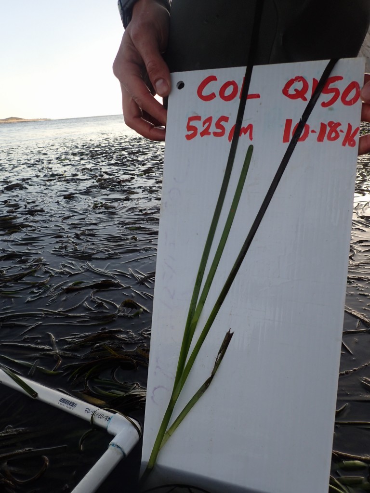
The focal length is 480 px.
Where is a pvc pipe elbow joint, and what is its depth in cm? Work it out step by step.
Pixel: (124, 433)
Opposite edges: (117, 414), (129, 451)
Size in pixels = √((129 - 117)² + (451 - 414)²) = 39 px
Physical size ≈ 4.9 cm
Distance = focal length × physical size / size in pixels = 480 × 4.9 / 39 = 60.3 cm
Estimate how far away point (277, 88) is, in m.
0.479
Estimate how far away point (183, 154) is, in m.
0.521
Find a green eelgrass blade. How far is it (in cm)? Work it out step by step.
Pixel: (191, 310)
Opposite edges: (142, 478), (251, 145)
Size in pixels = √((251 - 142)² + (478 - 145)²) = 350 px
Physical size ≈ 38.2 cm
Distance = focal length × physical size / size in pixels = 480 × 38.2 / 350 = 52.4 cm
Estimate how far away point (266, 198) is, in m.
0.487
